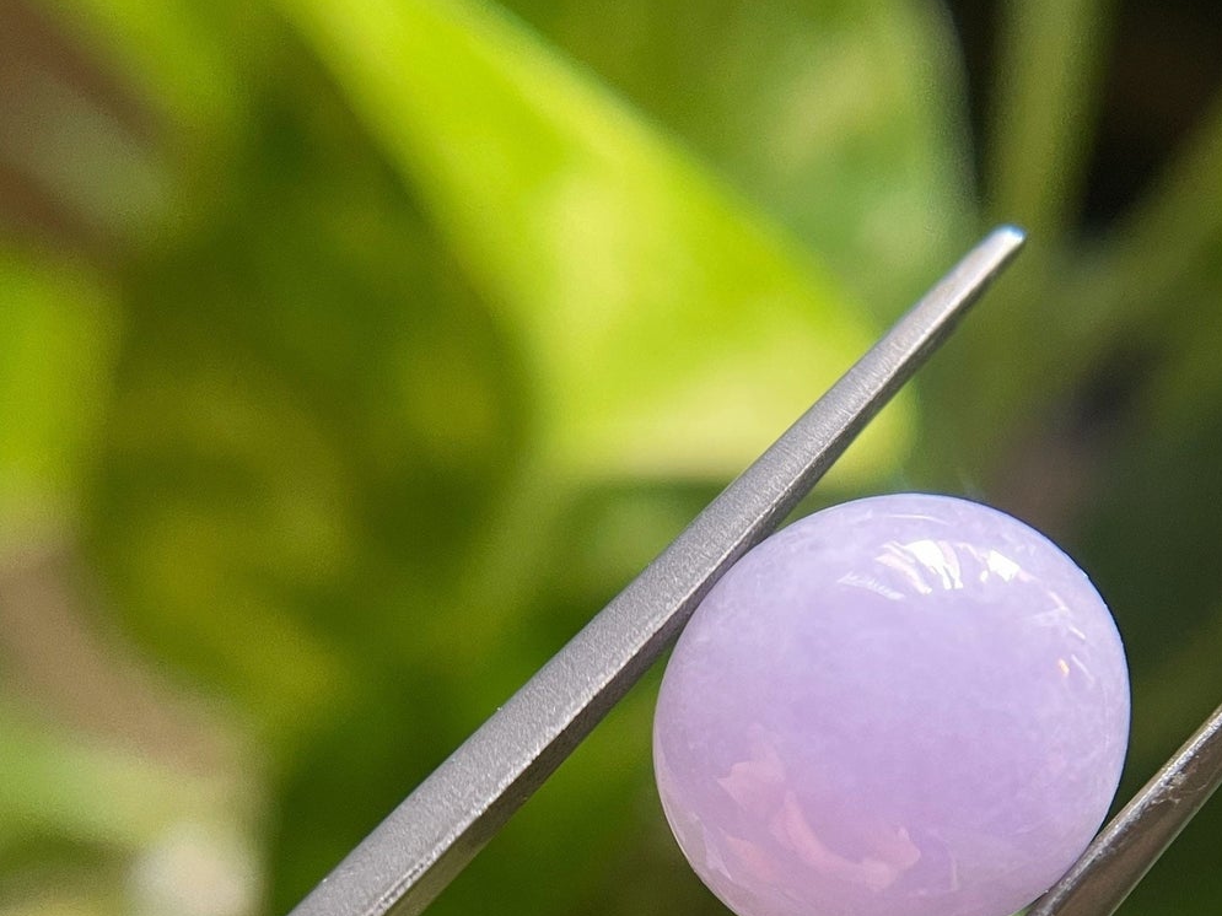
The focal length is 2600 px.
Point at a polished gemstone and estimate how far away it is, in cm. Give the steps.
Pixel: (891, 727)
Edges: (692, 860), (1094, 589)
Size in the image = √((1094 - 692)² + (860 - 589)²) = 485 px
Real size ≈ 1.0 cm
Depth = focal length · real size / size in the image = 2600 · 1.0 / 485 = 5.4 cm
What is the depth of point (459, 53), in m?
0.070
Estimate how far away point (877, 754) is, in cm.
5.5
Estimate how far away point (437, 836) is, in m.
0.055
